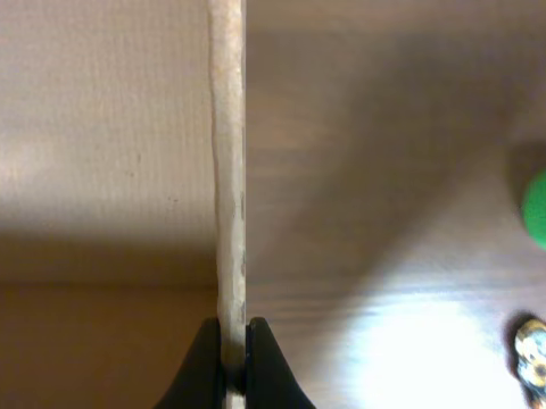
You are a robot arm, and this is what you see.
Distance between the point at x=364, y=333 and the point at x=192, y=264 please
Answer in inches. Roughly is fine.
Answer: 9 inches
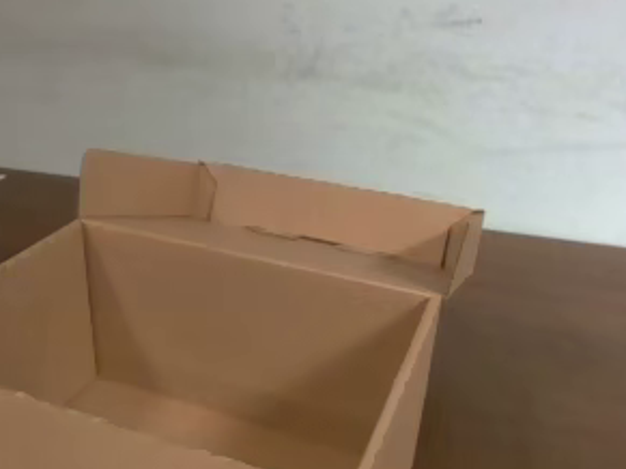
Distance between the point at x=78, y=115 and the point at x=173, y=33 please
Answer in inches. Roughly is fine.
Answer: 5 inches
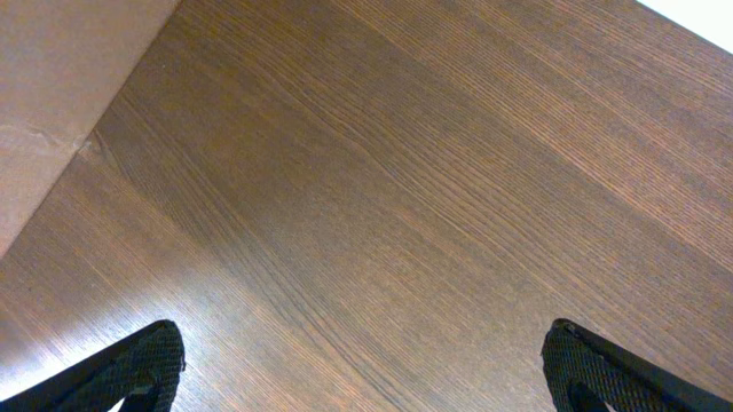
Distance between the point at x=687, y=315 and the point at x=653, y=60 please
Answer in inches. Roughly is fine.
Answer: 9 inches
